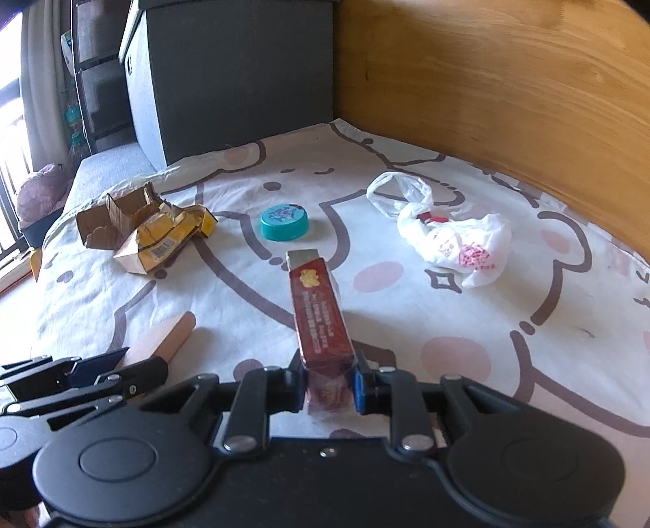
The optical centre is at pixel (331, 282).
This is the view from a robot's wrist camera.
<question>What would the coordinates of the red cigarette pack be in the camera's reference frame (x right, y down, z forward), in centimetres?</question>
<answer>[-0.5, 1.5, 12.9]</answer>
